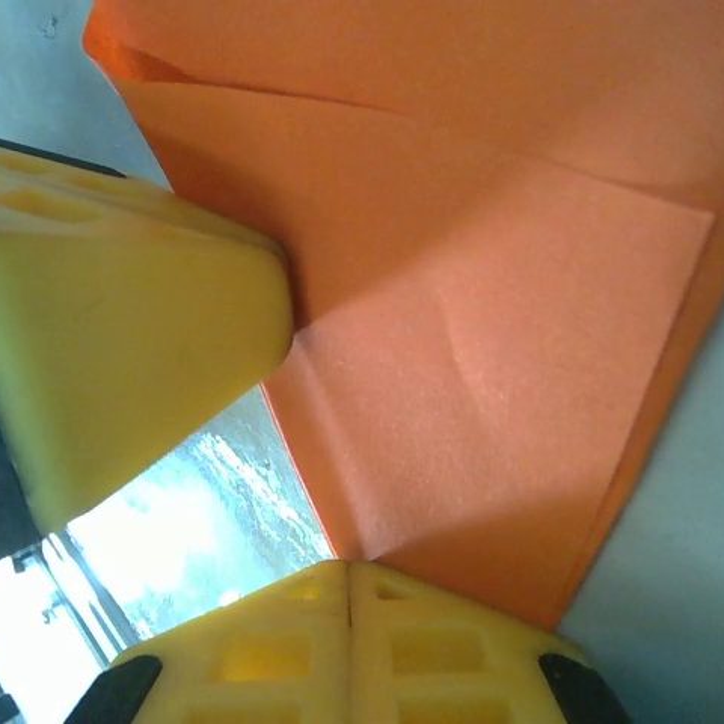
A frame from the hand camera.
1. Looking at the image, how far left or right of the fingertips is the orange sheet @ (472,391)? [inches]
0.5 to the right
